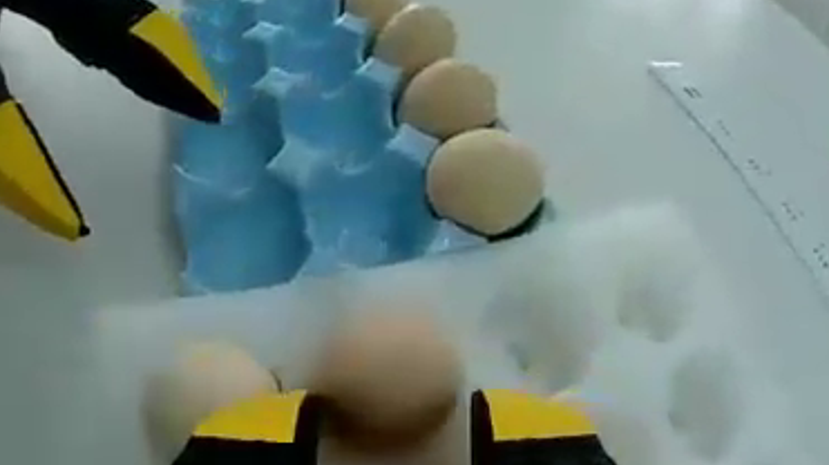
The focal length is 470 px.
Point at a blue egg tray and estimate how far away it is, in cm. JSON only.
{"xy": [291, 188], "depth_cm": 17.1}
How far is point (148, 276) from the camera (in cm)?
17.5
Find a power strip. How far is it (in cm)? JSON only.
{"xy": [749, 150], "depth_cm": 28.4}
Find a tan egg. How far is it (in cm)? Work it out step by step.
Location: (481, 177)
Endpoints: (433, 154), (537, 206)
Size in pixels = sqrt((537 - 433)^2 + (206 - 154)^2) = 116 px
Real size: about 4.4 cm
Depth = focal length * real size / size in pixels = 470 * 4.4 / 116 = 17.8 cm
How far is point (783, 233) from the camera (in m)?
0.229
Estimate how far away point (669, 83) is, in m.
0.327
